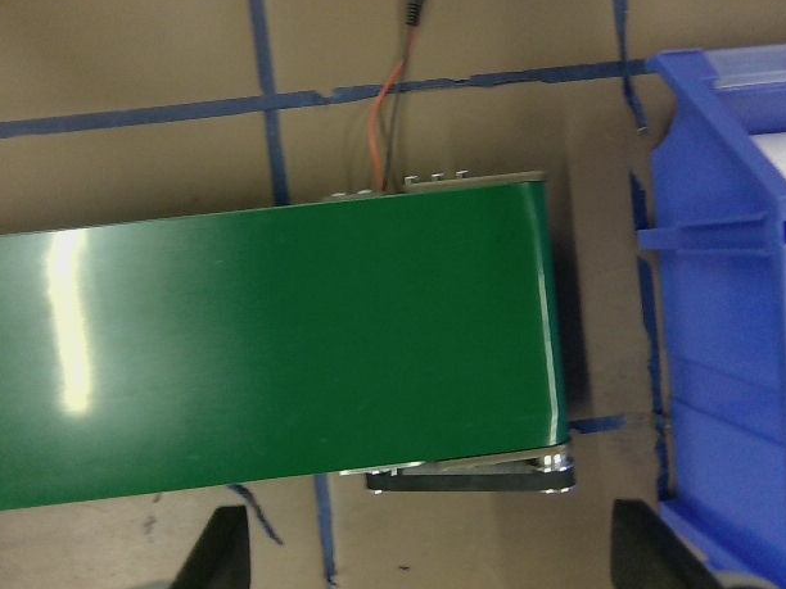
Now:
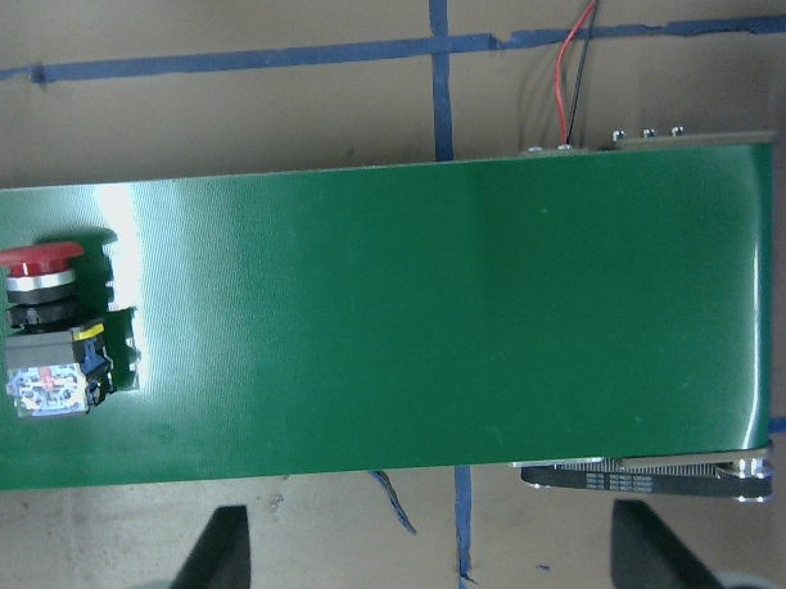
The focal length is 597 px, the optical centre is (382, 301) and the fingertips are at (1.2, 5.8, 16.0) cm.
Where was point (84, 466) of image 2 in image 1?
out of view
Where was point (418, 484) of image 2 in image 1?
[281, 497]
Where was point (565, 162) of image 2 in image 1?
[360, 205]
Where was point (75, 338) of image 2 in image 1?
out of view
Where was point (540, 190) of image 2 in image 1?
[340, 230]
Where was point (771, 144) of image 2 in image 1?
[542, 182]
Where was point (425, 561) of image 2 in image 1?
[295, 569]
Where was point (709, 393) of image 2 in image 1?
[512, 399]
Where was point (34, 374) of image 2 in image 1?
out of view
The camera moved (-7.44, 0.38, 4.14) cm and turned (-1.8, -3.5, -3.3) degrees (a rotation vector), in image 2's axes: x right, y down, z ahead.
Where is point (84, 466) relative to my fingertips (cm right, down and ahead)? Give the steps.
Match in image 1: out of view, so can't triangulate
Depth ≈ 30.0 cm
Right of the camera = (x − centre x) × depth ÷ focal length = (84 − 382) × 30.0 ÷ 597 = -15.0 cm
Down from the camera = (y − centre y) × depth ÷ focal length = (466 − 301) × 30.0 ÷ 597 = 8.3 cm
Offset = (right, down, depth) − fingertips = (-15.0, 8.3, 30.0) − (1.2, 5.8, 16.0) = (-16.2, 2.5, 14.0) cm
Between the fingers? no
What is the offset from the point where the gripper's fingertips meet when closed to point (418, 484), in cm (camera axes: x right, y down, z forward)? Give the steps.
Match in image 1: (281, 497)
Lens distortion: small
With the camera's turn undone = (281, 497) rotated by (1.8, 3.5, 3.3) degrees = (309, 470)
Disparity in x = 309 − 418 = -109 px
Pixels from centre = 309 − 382 = -73 px
Depth = (focal length × move right − pixels from centre × move ahead) ÷ disparity = (597 × (-7.44) − (-73) × 4.14) ÷ (-109) = (-4441.68 − (-302.22)) ÷ (-109) = -4139.46 ÷ (-109) = 38.0 cm
Right of the camera = (x − centre x) × depth ÷ focal length = (418 − 382) × 38.0 ÷ 597 = 2.3 cm
Down from the camera = (y − centre y) × depth ÷ focal length = (484 − 301) × 38.0 ÷ 597 = 11.6 cm
Offset = (right, down, depth) − fingertips = (2.3, 11.6, 38.0) − (1.2, 5.8, 16.0) = (1.1, 5.8, 22.0) cm
Between the fingers? no
